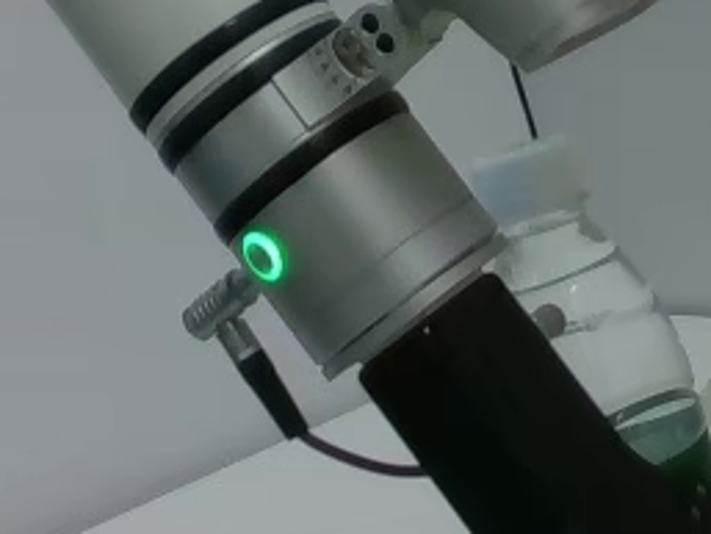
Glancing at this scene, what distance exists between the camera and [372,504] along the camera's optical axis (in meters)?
0.824

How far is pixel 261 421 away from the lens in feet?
3.268

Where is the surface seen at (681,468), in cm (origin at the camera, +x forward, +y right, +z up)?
(48.8, 9.5, -5.8)

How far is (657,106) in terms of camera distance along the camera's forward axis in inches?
37.05

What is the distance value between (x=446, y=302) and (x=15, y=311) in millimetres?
570

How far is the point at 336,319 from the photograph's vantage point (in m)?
0.409

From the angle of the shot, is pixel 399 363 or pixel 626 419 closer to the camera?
pixel 399 363

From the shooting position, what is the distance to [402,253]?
40.5 cm

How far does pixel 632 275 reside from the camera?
1.648ft

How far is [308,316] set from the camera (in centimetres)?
41.4

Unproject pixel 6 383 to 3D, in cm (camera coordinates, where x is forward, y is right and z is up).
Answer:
(93.8, -18.9, -6.2)

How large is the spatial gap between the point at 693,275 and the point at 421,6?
1.925ft

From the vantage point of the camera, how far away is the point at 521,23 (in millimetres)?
396

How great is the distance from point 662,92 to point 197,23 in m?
0.562

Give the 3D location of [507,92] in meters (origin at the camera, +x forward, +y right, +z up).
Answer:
(1.058, 0.097, 0.111)

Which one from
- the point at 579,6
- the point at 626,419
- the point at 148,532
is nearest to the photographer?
the point at 579,6

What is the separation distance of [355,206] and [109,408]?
57.8 cm

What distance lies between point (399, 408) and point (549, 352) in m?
0.039

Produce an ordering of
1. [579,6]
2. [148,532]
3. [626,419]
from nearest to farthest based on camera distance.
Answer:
[579,6], [626,419], [148,532]

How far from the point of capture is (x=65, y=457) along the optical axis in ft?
3.124

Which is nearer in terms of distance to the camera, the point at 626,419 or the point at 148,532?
the point at 626,419

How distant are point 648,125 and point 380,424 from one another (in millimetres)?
230
